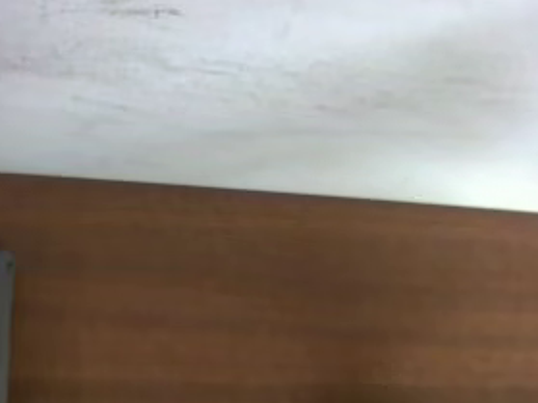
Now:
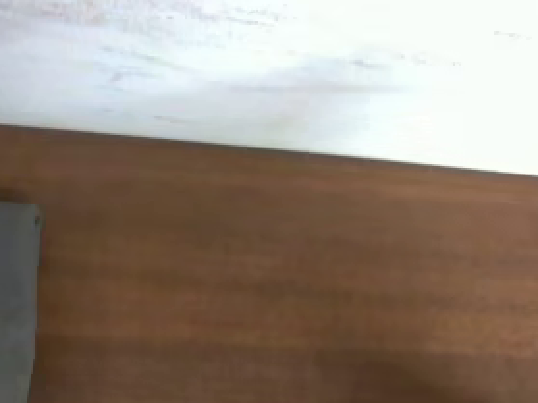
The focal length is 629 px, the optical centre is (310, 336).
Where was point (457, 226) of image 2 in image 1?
[425, 261]
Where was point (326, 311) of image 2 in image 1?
[299, 348]
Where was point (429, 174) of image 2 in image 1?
[396, 211]
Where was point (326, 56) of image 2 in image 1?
[292, 103]
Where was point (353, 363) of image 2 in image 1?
[327, 398]
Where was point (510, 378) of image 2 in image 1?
out of view
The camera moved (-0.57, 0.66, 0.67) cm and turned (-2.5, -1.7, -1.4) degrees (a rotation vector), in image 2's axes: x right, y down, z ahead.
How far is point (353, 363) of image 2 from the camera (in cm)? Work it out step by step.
Same point in image 1: (327, 398)
Lens distortion: small
With the camera's turn undone = (327, 398) rotated by (2.5, 1.7, 1.4) degrees = (344, 371)
Shift in x = 344 - 353 = -9 px, too small to triangulate
Depth by eye ≈ 44.3 cm
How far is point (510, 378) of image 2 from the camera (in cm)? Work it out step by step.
Same point in image 1: out of view, so can't triangulate
Depth by eye ≈ 45.9 cm
